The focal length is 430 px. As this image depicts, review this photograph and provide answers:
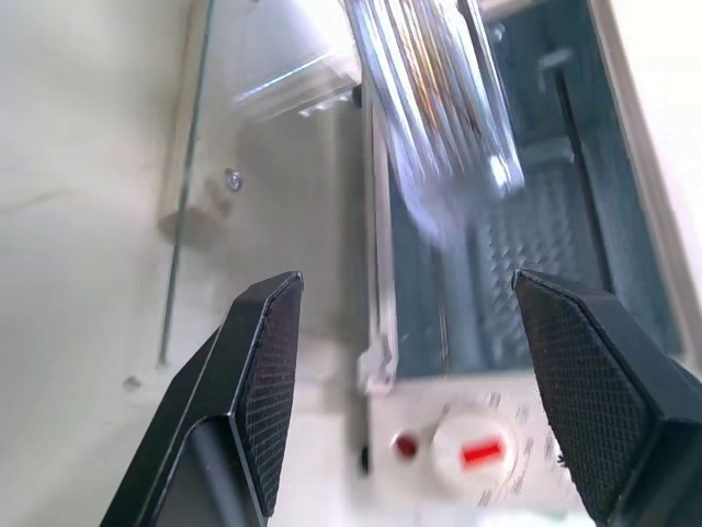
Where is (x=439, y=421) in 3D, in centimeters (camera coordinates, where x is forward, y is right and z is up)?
(22.5, 4.9, -8.2)

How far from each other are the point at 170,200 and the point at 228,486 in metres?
0.162

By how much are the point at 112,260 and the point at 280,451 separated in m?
0.122

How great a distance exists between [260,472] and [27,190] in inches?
5.32

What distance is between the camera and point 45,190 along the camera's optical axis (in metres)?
0.151

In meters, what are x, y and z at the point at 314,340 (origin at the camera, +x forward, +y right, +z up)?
(0.275, -0.020, -0.049)

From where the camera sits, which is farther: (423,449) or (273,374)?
(423,449)

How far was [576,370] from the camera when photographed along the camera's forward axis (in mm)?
73

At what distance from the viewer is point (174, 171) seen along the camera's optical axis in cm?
20.6

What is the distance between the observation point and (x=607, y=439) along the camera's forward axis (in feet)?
0.215

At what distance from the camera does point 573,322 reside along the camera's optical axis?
0.244ft

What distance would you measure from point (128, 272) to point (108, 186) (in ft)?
0.118

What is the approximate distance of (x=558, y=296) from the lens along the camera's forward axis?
8.0 cm

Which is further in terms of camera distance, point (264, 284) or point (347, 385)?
point (347, 385)

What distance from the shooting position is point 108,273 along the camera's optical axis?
0.164 metres

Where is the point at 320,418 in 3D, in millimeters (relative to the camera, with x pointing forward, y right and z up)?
(263, -15, -94)

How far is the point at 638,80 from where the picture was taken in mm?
207

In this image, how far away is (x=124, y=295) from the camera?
0.548ft

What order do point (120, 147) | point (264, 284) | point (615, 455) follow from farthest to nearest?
point (120, 147) → point (264, 284) → point (615, 455)

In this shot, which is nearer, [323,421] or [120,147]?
[120,147]

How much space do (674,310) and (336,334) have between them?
184 mm

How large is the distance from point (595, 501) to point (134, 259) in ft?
0.556

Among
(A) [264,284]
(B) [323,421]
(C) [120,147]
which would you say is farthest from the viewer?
(B) [323,421]
